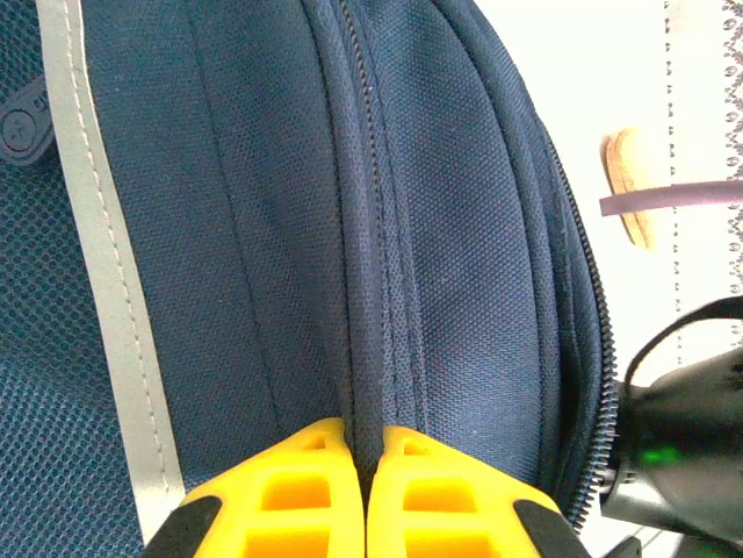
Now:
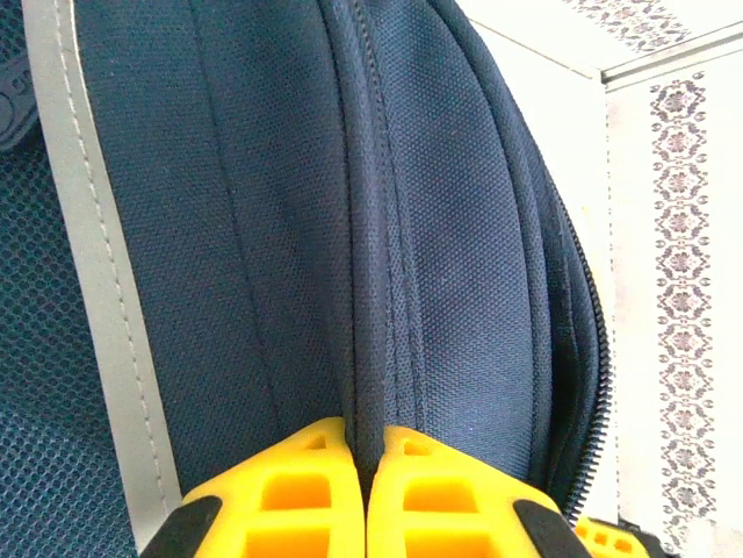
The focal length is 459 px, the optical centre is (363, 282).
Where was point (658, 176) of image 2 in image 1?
[731, 82]
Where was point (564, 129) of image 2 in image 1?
[612, 41]
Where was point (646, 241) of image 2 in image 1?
[714, 160]
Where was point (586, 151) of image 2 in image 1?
[640, 64]
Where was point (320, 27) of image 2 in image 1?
moved
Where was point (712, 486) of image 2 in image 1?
out of view
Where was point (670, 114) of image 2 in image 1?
out of view
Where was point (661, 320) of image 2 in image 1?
[732, 247]
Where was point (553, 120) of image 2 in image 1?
[597, 32]
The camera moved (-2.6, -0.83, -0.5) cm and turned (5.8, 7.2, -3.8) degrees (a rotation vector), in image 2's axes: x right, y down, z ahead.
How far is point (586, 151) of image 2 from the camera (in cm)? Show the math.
In image 1: (640, 64)
Lens distortion: small
With the camera's turn undone = (640, 64) rotated by (-5.8, -7.2, 3.8) degrees = (569, 145)
Parallax in x = 569 − 586 = -17 px
Pixels from centre = 569 − 363 = 206 px
Depth = (focal length × move right − pixels from centre × move ahead) ÷ parallax = (459 × (-2.6) − 206 × (-0.5)) ÷ (-17) = (-1193.4 − (-103)) ÷ (-17) = -1090.4 ÷ (-17) = 64.1 cm
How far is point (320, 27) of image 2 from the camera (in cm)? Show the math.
In image 1: it moved, so can't triangulate
Depth by eye ≈ 8.5 cm
